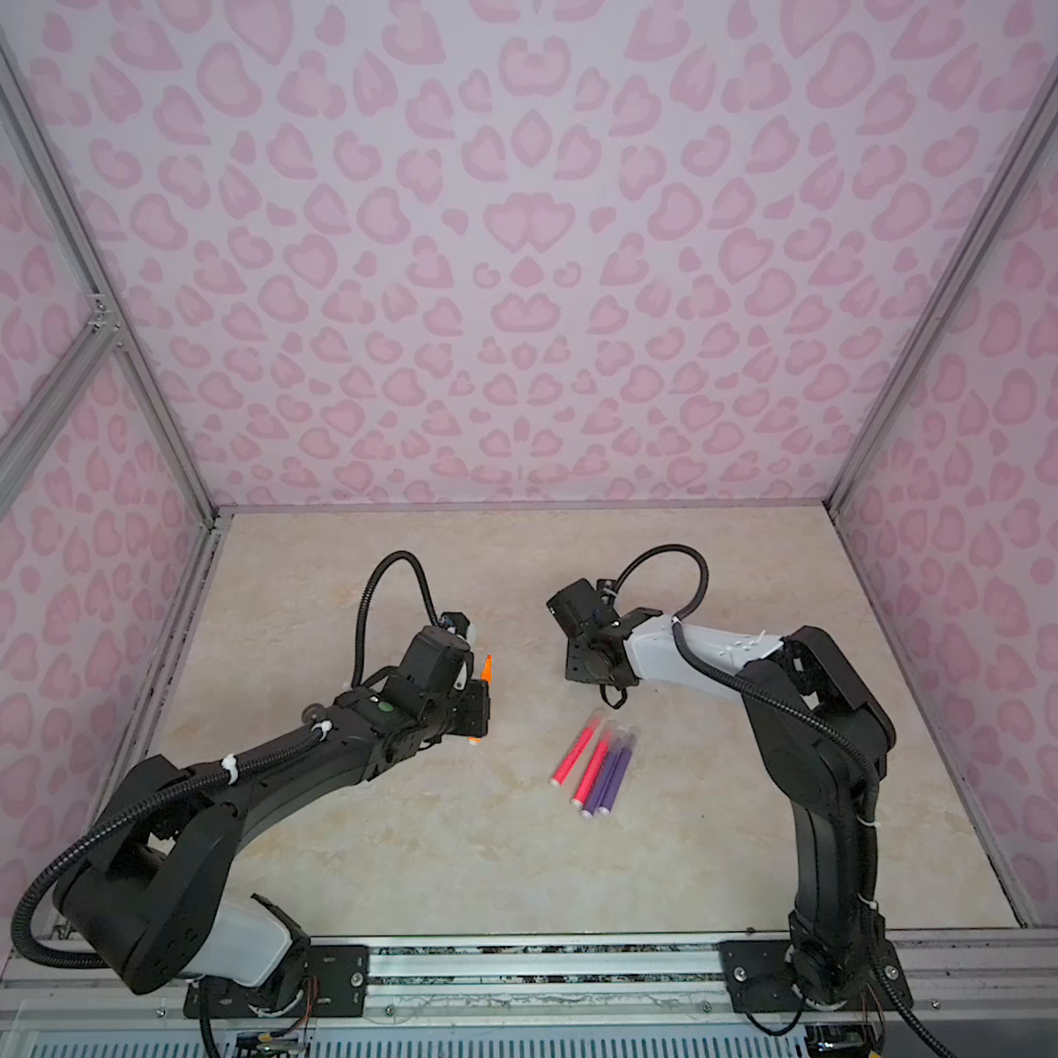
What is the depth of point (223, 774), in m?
0.47
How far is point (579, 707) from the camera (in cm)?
97.3
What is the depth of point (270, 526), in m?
1.22
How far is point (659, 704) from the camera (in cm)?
97.7
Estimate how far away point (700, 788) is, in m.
0.89
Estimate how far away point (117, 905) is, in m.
0.44
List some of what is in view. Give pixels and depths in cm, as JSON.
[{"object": "aluminium base rail", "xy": [741, 979], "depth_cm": 74.6}]
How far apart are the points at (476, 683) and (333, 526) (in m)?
0.55
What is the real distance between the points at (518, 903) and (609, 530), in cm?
64.7
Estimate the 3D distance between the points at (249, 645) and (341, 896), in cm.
41.6
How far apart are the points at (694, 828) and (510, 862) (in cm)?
24.6
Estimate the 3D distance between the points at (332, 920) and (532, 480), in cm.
77.6
